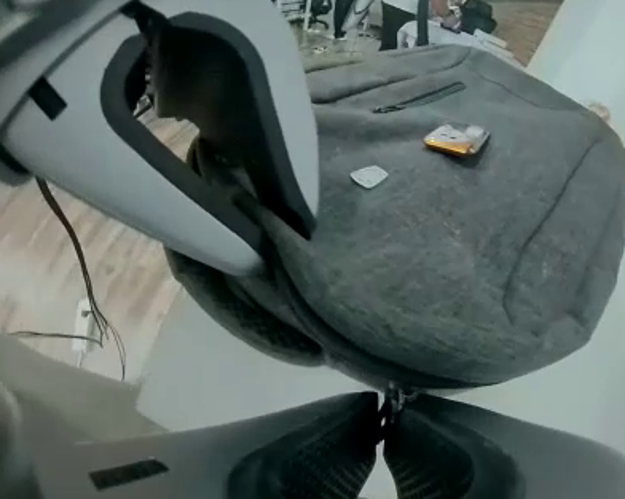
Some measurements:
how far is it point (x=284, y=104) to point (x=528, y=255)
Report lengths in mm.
148 millimetres.
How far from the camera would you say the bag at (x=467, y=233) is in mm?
125 millimetres.
